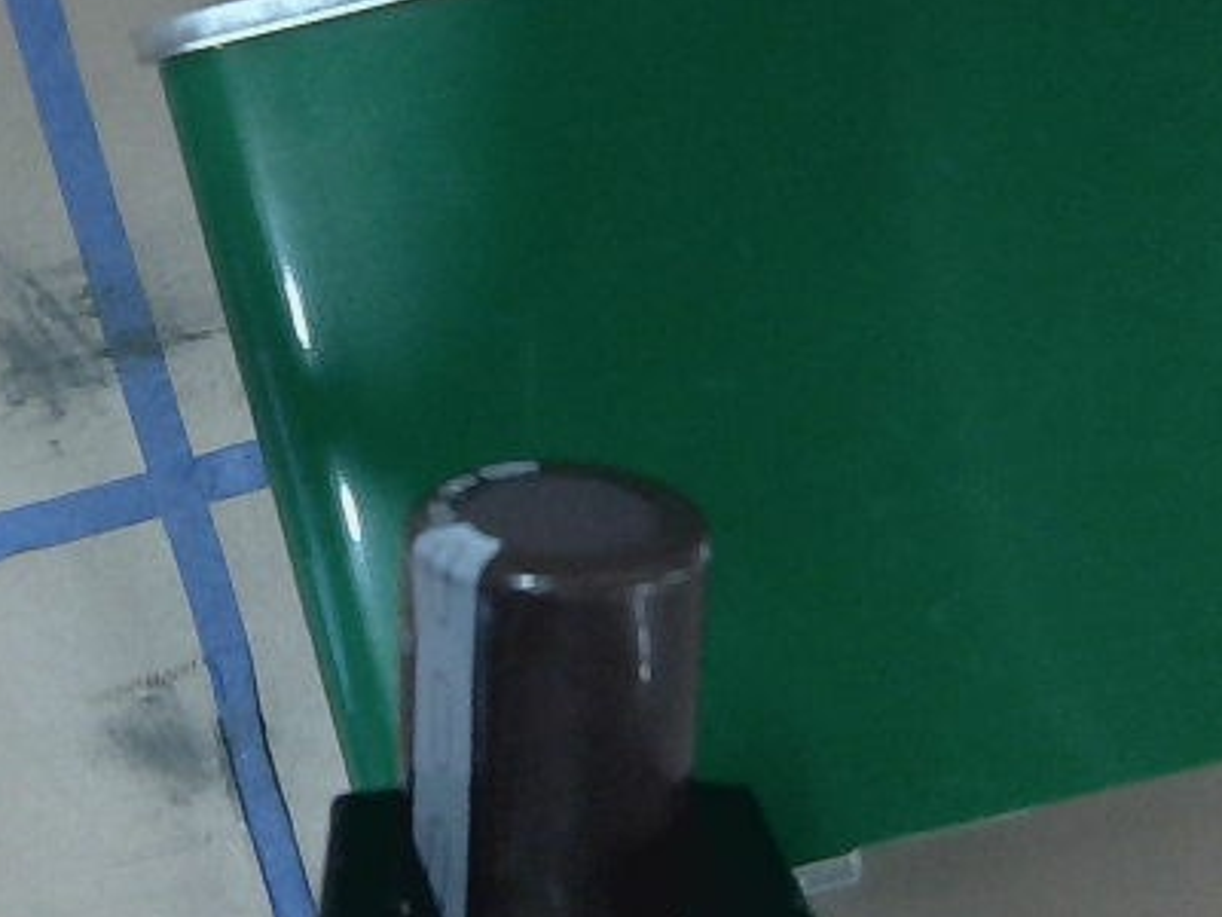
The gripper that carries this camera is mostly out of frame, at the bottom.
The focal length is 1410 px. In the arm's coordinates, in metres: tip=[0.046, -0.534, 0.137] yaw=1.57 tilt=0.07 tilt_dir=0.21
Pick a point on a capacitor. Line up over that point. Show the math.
Capacitor: at (554, 609)
Going straight down, the gripper lands at: (539, 879)
Error right in the image ≈ -0.001 m
Error up in the image ≈ 0.041 m
Image right, in the arm's axes = (cos(yaw), sin(yaw)) = (cos(1.57), sin(1.57)) = (0.001, 1.000)
Image up, in the arm's axes = (-sin(yaw), cos(yaw)) = (-1.000, 0.001)
Move = error right * image right + error up * image up = -0.001 * (0.001, 1.000) + 0.041 * (-1.000, 0.001) = (-0.041, -0.001) m
New position = tip + move = (0.046, -0.534) + (-0.041, -0.001) = (0.005, -0.535) m
Distance to move = sqrt((-0.041)^2 + (-0.001)^2) = 0.041 m
Lined up before the move (within 0.02 m)? 0.041 >= 0.02, so no
